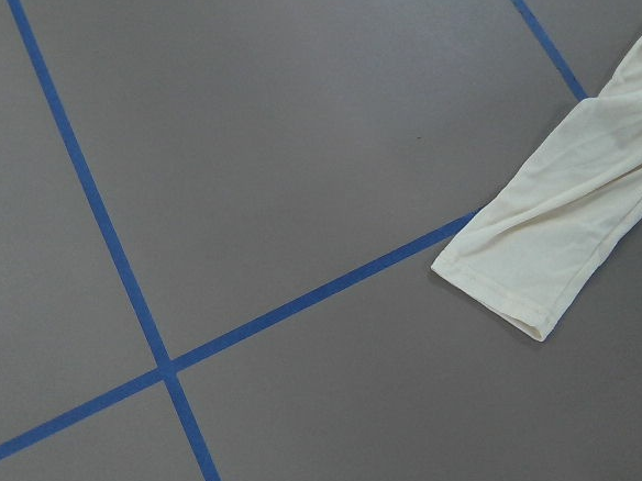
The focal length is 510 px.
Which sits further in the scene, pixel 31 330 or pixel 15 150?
pixel 15 150

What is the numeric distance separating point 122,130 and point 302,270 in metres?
0.191

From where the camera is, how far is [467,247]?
39.7 centimetres

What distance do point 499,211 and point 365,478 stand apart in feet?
0.740

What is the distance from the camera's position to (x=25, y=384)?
37.7 cm

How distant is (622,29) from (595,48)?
3.4 centimetres

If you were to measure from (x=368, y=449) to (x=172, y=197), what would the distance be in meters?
0.245

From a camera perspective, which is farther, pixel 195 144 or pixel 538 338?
pixel 195 144

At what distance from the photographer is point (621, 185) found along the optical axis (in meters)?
0.407

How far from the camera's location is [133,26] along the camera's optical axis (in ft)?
1.475

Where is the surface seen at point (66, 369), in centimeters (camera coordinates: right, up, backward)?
(-18.8, -9.6, -38.0)

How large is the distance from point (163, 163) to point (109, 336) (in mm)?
143

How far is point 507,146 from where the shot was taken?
422mm

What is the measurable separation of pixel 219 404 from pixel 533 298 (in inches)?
9.79

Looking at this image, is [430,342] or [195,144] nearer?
[430,342]

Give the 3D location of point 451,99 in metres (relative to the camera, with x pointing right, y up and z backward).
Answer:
(0.110, 0.119, -0.432)

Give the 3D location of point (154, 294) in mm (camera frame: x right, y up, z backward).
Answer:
(-127, -42, -393)

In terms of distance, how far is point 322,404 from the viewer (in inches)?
14.67

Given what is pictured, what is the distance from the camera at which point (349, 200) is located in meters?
0.411

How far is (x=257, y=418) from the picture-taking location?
1.216 ft

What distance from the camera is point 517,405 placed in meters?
0.372
